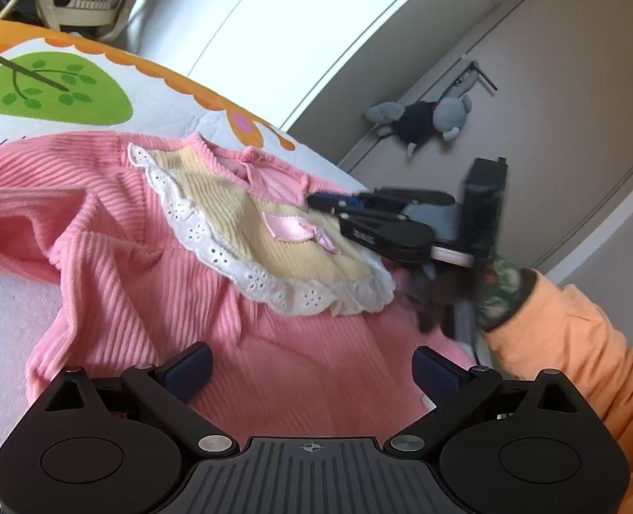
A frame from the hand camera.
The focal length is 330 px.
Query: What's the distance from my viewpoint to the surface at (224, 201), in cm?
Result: roughly 19.9 cm
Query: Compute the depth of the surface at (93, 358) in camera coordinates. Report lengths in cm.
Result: roughly 9.2 cm
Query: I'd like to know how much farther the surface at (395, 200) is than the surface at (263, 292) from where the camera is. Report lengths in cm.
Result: roughly 14.0 cm
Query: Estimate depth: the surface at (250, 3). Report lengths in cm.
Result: roughly 68.8 cm
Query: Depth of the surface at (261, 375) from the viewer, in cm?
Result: roughly 15.7 cm
